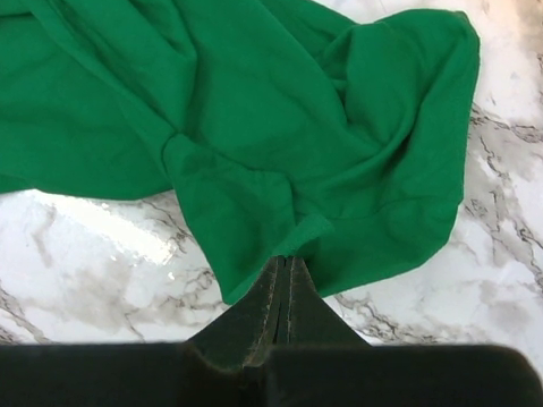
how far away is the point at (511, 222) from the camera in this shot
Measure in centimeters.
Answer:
About 28.8 cm
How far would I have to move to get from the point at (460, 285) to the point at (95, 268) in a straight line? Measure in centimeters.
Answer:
About 24.8 cm
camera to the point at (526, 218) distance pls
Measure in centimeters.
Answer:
About 28.8 cm
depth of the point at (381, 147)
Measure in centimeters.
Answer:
About 26.8 cm
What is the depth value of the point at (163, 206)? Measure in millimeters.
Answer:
About 304 mm
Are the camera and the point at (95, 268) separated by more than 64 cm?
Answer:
No
